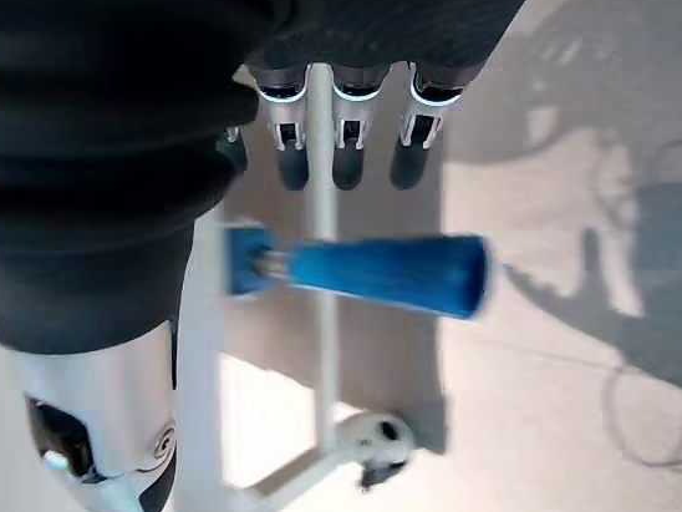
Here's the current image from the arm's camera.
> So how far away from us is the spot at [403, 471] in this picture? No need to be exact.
79 centimetres, roughly.
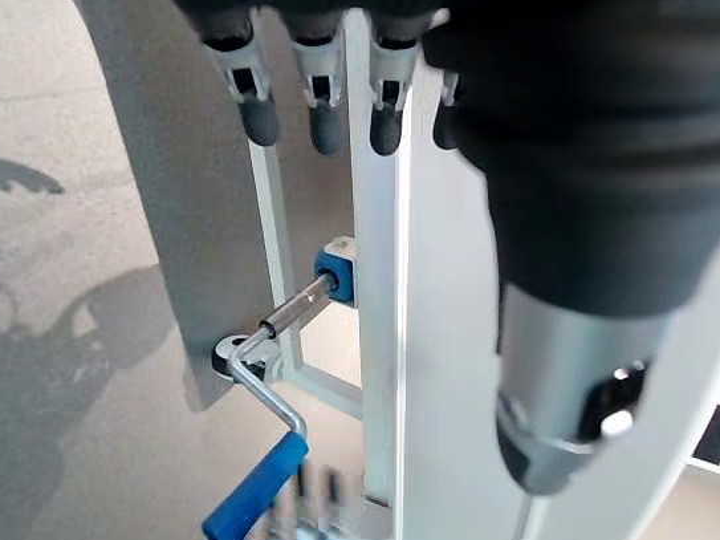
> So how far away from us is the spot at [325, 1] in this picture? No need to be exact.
7 centimetres, roughly.
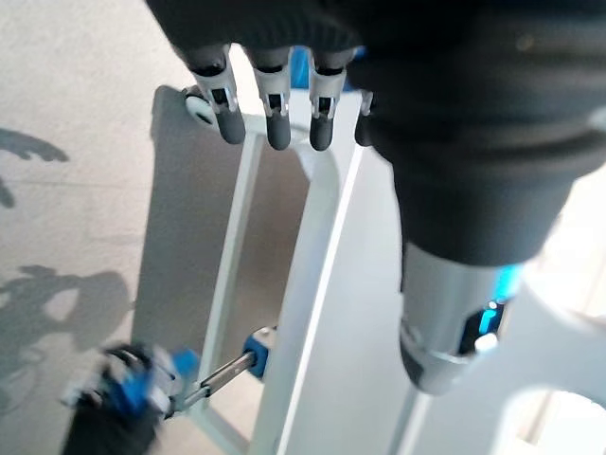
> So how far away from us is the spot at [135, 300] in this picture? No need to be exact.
69 centimetres, roughly.
